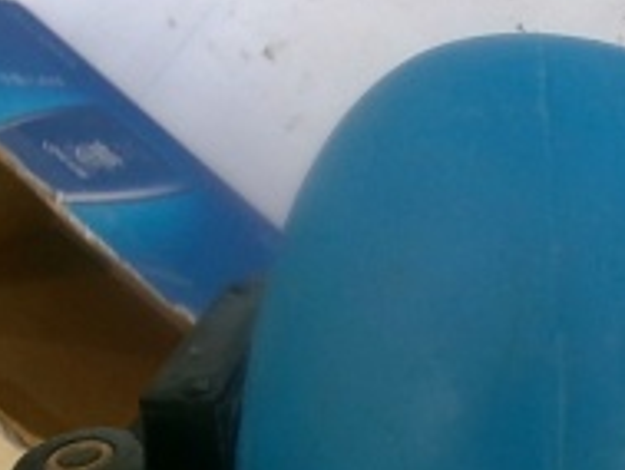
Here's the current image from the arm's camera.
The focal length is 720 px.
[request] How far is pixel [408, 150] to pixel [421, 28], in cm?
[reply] 34.9
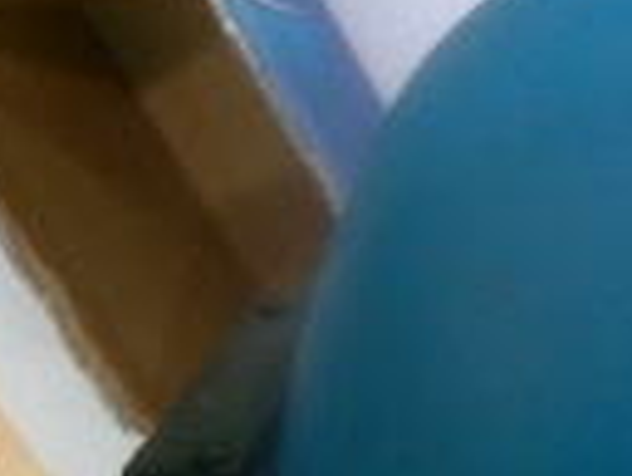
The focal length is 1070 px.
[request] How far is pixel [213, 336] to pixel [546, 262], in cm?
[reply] 37.5
